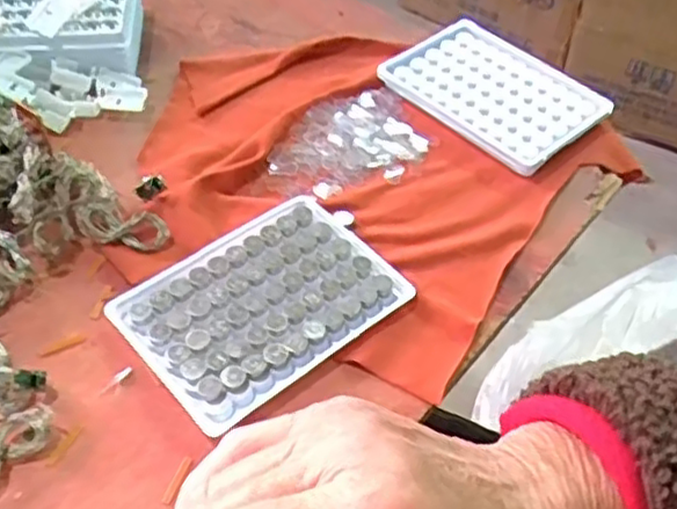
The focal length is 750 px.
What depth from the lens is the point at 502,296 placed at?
404 millimetres

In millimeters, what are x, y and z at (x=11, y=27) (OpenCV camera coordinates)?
(-215, -149, 495)

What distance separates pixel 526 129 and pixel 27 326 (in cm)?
31.7

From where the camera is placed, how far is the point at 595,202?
0.46 metres

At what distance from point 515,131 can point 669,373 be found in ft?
0.79

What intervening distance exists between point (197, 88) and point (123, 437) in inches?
10.14

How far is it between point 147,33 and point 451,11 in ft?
3.52

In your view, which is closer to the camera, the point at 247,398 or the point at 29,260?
the point at 247,398

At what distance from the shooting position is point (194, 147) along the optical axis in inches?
18.61

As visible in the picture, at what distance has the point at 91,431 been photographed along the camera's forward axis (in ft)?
1.12

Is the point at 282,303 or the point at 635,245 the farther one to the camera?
the point at 635,245

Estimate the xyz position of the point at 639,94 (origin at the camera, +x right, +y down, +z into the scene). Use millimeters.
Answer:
(494, -262, 1234)

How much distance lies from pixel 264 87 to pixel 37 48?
0.15 metres

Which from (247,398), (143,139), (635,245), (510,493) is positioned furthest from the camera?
(635,245)

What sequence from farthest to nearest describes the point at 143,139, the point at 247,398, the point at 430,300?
the point at 143,139, the point at 430,300, the point at 247,398

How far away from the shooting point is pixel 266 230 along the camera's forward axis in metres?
0.41

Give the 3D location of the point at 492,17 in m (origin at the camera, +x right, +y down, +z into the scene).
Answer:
(0.302, -0.465, 1.481)

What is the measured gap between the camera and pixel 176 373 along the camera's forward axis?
35.5 cm

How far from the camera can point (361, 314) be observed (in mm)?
382

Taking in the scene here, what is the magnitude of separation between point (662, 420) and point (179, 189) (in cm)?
28.4

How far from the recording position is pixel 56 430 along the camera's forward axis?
0.34 metres

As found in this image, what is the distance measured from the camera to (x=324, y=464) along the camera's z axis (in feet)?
0.67

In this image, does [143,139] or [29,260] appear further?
[143,139]
